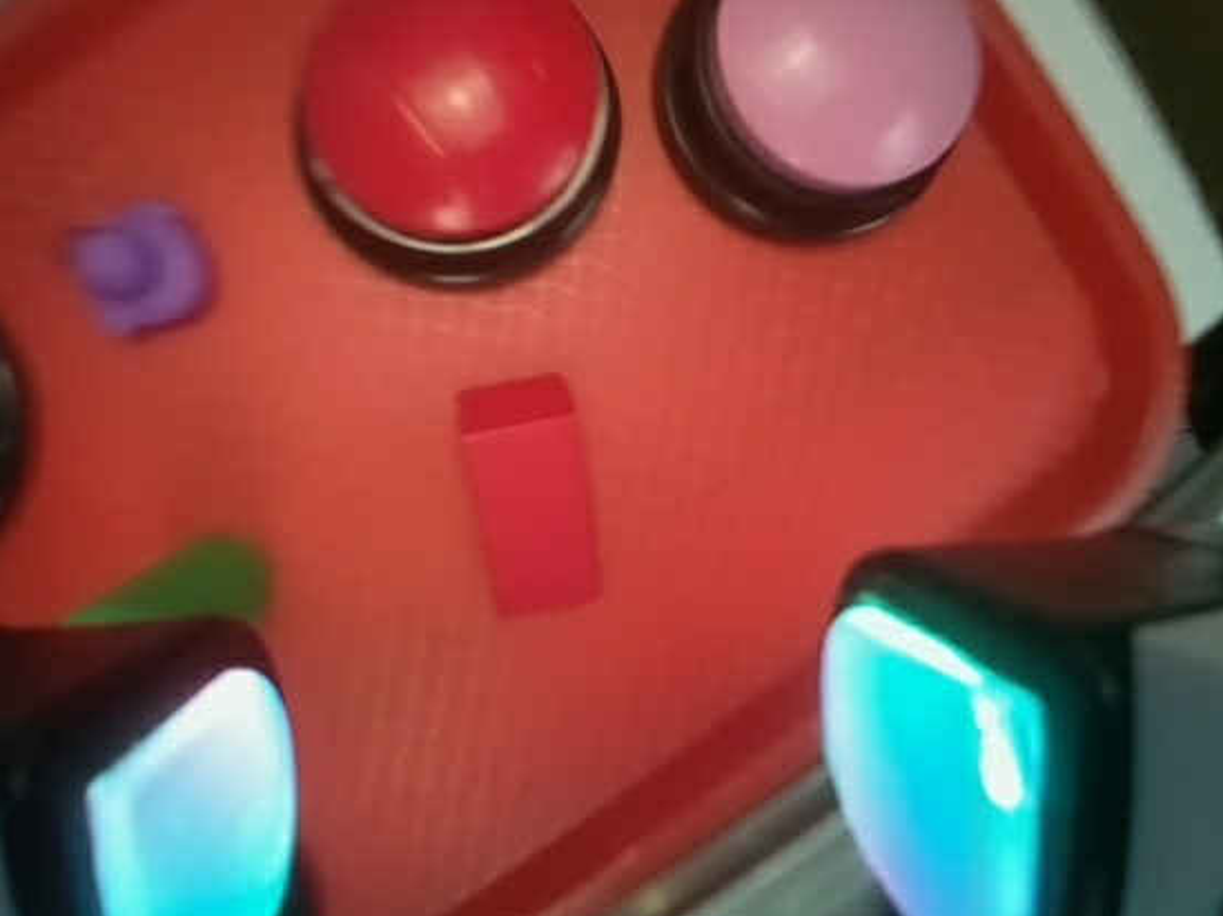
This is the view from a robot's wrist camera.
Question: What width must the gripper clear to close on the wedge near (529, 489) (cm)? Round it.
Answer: approx. 3cm

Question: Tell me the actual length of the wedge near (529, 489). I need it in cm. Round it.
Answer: approx. 6cm

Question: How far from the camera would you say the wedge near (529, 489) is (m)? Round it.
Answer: approx. 0.19m

